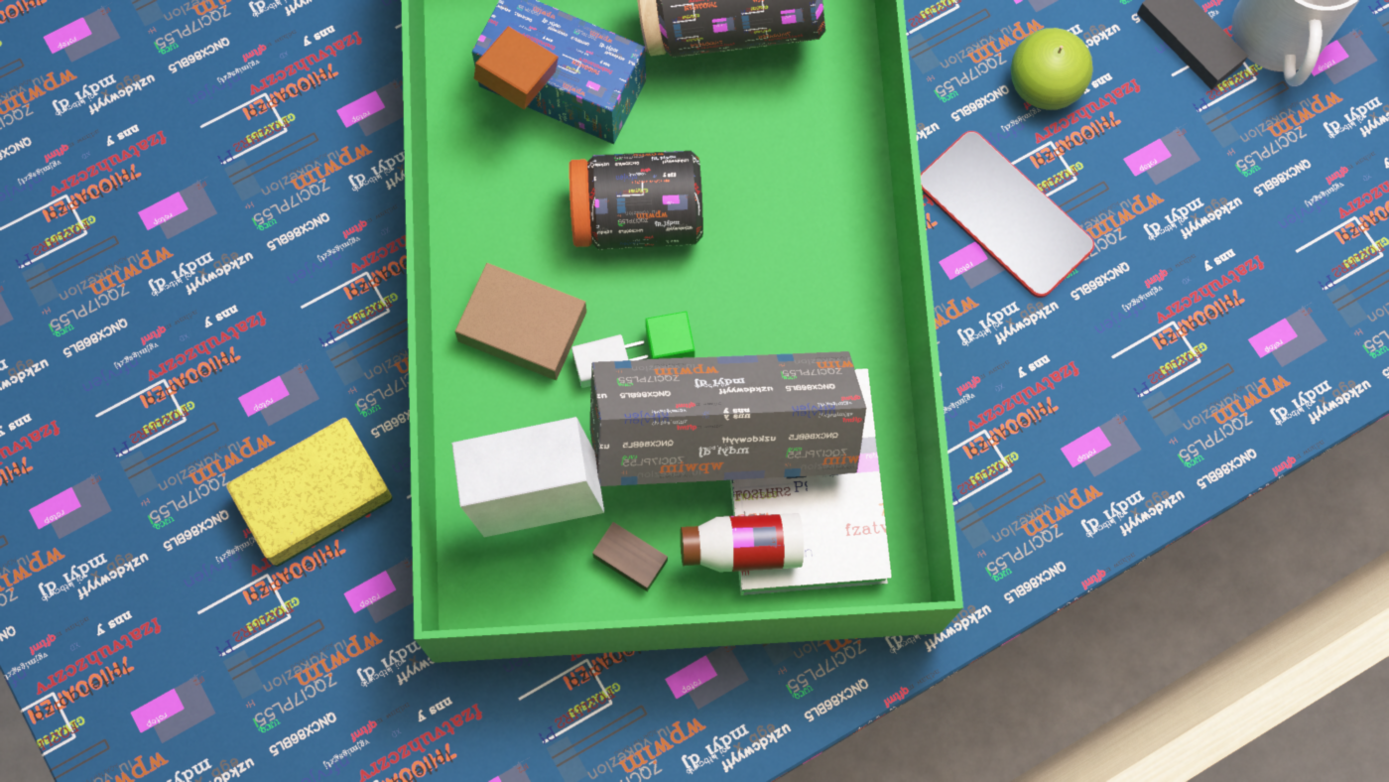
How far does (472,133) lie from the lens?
1.636 meters

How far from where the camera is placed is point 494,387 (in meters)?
1.574

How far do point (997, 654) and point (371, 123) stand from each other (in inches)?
40.75

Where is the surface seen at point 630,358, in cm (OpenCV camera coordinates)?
(-5.2, -2.6, 158.3)

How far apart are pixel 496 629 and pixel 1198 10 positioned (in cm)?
80.5

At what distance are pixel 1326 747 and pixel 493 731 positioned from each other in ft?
3.824

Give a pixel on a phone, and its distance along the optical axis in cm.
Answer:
[1006, 213], 161.7 cm

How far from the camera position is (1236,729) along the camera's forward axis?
0.981 meters

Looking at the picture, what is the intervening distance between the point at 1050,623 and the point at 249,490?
3.607 feet

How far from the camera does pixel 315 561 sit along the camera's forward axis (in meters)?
1.535

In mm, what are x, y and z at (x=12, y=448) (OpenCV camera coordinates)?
(-550, 46, 1557)

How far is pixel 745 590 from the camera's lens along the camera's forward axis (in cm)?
152.4

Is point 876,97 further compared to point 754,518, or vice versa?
point 876,97

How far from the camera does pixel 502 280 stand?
156.9 cm

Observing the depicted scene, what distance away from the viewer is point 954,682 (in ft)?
7.394

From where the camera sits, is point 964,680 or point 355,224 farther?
point 964,680

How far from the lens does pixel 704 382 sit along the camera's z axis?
4.800ft

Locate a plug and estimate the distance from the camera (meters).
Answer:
(600, 352), 1.558 meters

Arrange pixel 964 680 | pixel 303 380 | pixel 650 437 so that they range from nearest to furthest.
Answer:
pixel 650 437, pixel 303 380, pixel 964 680
